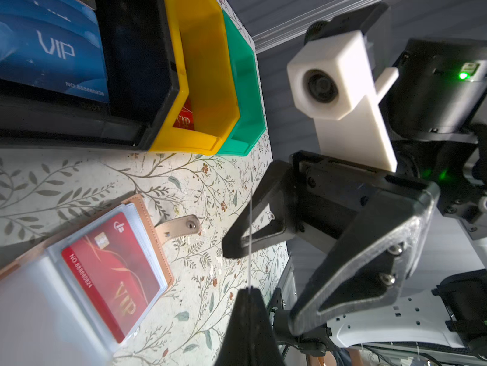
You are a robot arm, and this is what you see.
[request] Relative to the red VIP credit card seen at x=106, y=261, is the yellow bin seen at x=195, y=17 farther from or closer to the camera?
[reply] farther
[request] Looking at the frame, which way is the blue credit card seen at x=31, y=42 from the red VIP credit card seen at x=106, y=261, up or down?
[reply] up
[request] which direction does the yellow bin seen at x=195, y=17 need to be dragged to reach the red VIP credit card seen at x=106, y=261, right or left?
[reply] left
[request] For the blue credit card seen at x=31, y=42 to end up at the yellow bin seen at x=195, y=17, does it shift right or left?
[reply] right
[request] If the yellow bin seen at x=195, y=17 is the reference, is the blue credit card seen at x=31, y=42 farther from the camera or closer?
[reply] closer
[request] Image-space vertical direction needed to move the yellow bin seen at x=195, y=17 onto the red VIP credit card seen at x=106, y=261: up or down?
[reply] down
